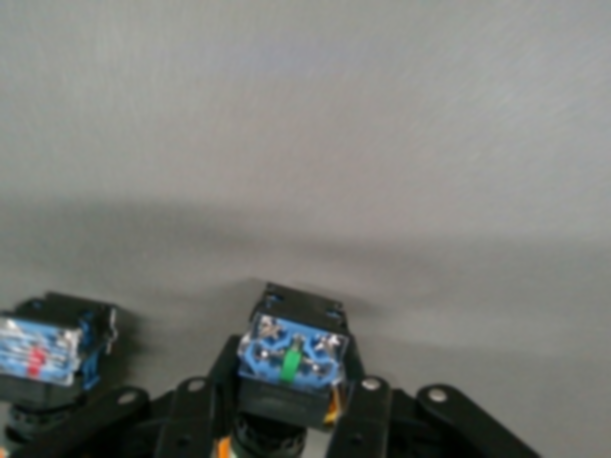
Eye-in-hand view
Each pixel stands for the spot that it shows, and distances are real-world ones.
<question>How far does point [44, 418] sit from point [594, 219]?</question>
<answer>0.250m</answer>
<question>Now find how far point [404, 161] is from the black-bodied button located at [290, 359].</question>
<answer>0.093m</answer>
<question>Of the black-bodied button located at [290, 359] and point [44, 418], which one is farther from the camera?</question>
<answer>point [44, 418]</answer>
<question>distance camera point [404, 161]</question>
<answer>0.157m</answer>
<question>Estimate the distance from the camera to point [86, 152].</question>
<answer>0.158m</answer>
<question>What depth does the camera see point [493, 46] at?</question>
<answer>0.147m</answer>
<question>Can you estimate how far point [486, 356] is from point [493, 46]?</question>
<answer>0.137m</answer>
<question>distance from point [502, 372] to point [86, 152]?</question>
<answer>0.216m</answer>
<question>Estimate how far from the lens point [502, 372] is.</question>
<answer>0.176m</answer>
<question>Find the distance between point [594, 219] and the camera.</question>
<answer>0.161m</answer>
